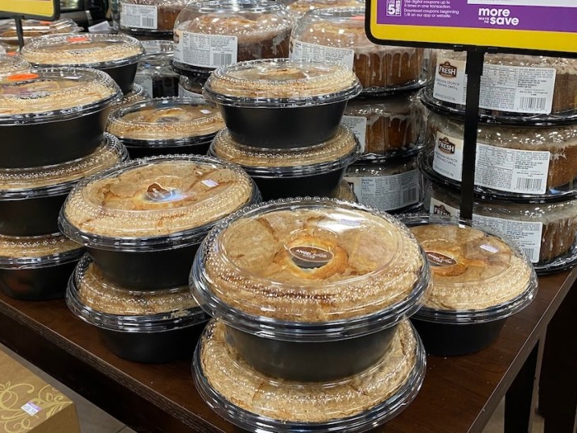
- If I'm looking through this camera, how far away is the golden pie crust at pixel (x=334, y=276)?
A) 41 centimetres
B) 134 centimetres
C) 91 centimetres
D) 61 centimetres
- C)
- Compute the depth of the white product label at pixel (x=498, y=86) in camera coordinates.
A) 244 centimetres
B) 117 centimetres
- B)
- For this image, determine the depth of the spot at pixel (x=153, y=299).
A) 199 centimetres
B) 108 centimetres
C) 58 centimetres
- B)
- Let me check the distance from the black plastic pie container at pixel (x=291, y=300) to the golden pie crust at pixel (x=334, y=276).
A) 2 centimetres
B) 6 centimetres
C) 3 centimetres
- B)
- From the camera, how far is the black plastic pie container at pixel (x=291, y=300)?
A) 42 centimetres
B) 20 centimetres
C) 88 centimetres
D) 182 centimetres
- C)
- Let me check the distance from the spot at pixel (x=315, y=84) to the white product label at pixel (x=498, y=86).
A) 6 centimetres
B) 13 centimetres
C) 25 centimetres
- C)
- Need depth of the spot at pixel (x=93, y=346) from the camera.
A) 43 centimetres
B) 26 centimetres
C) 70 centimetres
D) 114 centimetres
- D)
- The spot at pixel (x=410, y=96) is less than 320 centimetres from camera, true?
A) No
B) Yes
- B)
